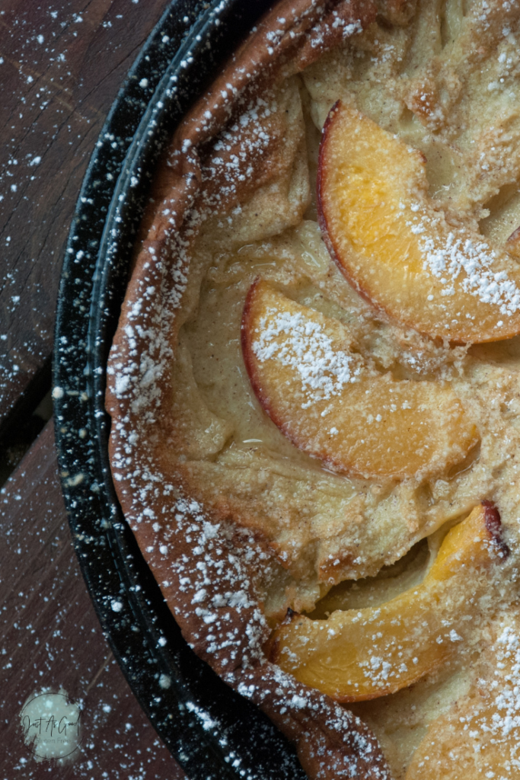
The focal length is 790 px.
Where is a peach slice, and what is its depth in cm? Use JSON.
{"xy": [396, 623], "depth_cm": 19.8}
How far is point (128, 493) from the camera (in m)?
0.196
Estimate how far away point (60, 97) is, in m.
0.251
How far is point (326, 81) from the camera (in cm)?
21.3
